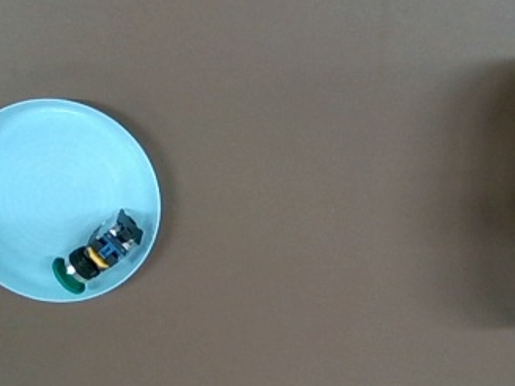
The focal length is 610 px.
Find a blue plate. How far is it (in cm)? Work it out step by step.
Position in the image: (44, 169)
Edges: (54, 100), (54, 301)
Size in pixels = 301 − 100 = 201 px
Real size ≈ 18.1 cm
Distance from the camera = focal length × real size ÷ size in pixels = 610 × 18.1 ÷ 201 = 54.9 cm
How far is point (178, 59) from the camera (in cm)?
52.0
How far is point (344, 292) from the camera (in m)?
0.57
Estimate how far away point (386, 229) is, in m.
0.56
